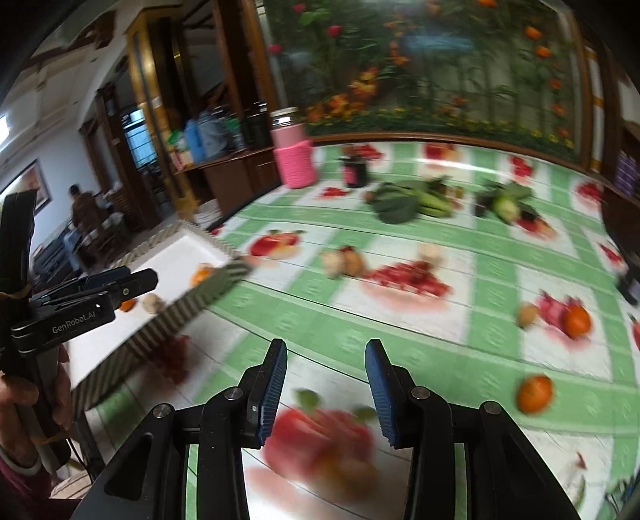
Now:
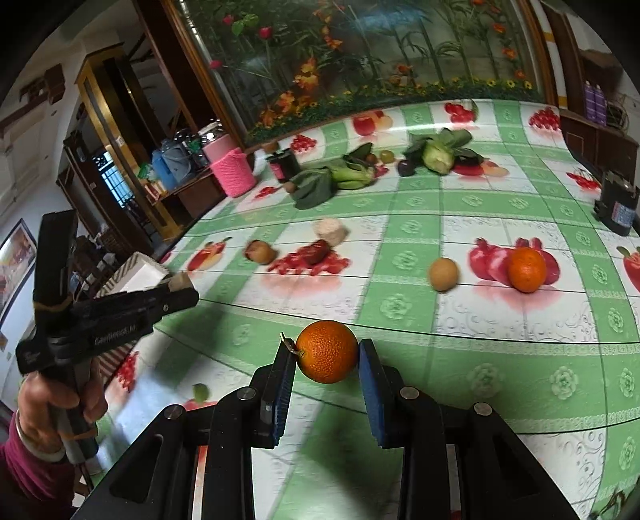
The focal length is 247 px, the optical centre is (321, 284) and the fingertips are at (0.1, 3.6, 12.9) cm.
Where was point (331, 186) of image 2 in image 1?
[415, 208]
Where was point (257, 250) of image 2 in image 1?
[351, 254]
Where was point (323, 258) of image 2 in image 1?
[423, 279]
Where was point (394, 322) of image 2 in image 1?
[495, 348]
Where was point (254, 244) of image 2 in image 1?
[349, 248]
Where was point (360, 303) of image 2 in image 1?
[468, 328]
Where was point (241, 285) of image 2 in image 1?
[335, 287]
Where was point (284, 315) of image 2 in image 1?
[399, 328]
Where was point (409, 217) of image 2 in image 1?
[491, 258]
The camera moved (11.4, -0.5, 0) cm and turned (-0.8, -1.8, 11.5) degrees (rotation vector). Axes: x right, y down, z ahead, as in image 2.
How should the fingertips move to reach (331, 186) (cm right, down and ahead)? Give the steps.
Same point in image 1: (415, 208)
Lens distortion: too large to triangulate
Estimated depth: about 33.1 cm
Right of the camera: about 1.4 cm
Down from the camera: about -13.9 cm
From the fingertips = (right, down, depth) - fingertips = (1.4, -13.9, 33.1) - (0.1, 3.6, 12.9) = (1.3, -17.5, 20.2) cm
Between the fingers? no
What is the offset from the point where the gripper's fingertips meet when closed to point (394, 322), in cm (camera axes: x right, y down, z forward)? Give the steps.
Same point in image 1: (495, 348)
Lens distortion: too large to triangulate
Estimated depth: about 16.8 cm
Right of the camera = (x - centre x) * depth / focal length = (394 - 321) * 16.8 / 247 = 5.0 cm
Down from the camera = (y - centre y) * depth / focal length = (322 - 284) * 16.8 / 247 = 2.6 cm
From the fingertips = (right, down, depth) - fingertips = (5.0, 2.6, 16.8) - (0.1, 3.6, 12.9) = (4.9, -1.0, 3.9) cm
Between the fingers? no
